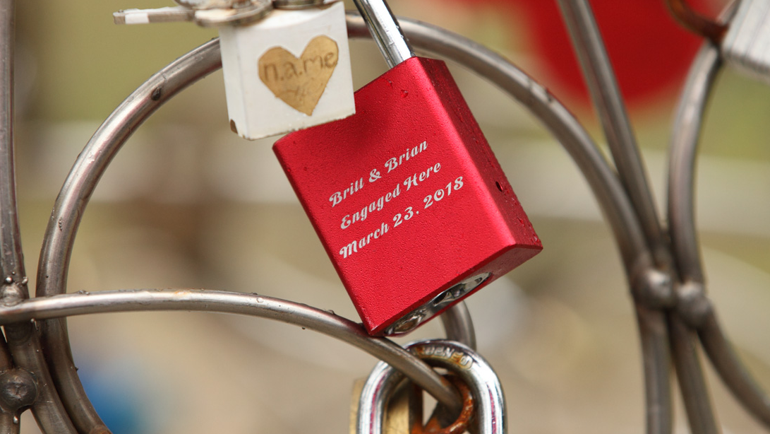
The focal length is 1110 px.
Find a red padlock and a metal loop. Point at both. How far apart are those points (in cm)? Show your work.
Red padlock: pixel (404, 183), depth ≈ 22.0 cm
Metal loop: pixel (450, 362), depth ≈ 23.7 cm
Difference in the image plane ≈ 3.9 cm
Depth difference = 23.7 − 22.0 = 1.7 cm
Straight-line distance = √(difference in the image plane² + depth difference²) = √(3.9² + 1.7²) = 4.3 cm
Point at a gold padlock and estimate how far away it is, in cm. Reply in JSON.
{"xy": [392, 420], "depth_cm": 24.1}
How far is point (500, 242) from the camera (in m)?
0.213
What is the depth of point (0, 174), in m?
0.224
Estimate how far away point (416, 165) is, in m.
0.219
